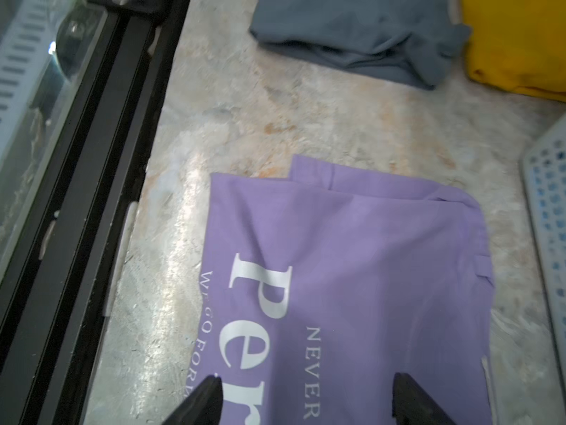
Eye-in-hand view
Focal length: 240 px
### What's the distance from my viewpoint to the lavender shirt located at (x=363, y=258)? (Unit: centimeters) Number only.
18.6

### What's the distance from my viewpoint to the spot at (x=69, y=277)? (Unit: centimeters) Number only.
17.9

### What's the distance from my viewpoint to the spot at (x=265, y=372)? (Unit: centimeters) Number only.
16.7

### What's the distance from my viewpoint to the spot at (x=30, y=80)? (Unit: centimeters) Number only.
19.8

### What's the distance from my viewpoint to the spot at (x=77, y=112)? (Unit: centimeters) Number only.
19.8

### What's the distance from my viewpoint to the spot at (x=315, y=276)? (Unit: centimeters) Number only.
18.1

